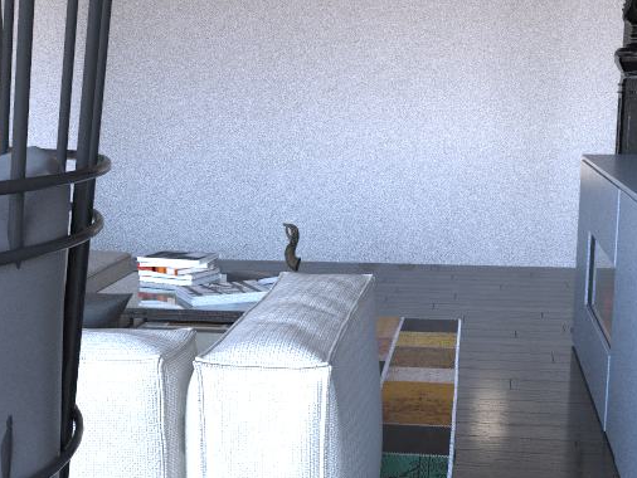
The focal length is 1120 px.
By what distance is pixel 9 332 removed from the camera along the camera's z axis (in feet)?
2.97

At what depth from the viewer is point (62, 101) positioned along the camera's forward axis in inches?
48.5

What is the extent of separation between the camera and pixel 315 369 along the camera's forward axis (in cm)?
206

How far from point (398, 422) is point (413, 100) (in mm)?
3634

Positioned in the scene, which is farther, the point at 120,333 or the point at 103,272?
the point at 103,272

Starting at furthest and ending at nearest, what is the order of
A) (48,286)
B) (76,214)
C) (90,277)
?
(90,277), (76,214), (48,286)

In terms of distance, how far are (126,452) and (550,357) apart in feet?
9.78

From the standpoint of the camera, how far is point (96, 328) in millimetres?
2331

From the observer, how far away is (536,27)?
6.97 m

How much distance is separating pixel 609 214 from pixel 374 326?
1289 millimetres

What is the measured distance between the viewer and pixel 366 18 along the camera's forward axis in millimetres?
7098

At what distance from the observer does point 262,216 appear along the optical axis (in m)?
7.36

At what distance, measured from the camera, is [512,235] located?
7.15m

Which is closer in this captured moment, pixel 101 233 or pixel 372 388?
pixel 372 388

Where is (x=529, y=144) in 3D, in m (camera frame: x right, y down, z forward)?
(1.30, -0.58, 7.06)

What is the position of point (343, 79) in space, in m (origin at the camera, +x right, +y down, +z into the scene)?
(0.15, -1.00, 7.17)

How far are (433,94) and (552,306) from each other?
1.81 meters

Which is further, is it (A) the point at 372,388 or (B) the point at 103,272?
(B) the point at 103,272

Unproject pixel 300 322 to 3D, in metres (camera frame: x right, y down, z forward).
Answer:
(-0.04, 0.18, 2.38)

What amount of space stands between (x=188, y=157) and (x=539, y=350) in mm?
3225

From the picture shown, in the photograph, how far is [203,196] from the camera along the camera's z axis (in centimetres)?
740

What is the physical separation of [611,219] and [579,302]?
1039mm

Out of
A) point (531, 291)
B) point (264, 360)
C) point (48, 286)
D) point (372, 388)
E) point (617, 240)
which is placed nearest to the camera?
point (48, 286)
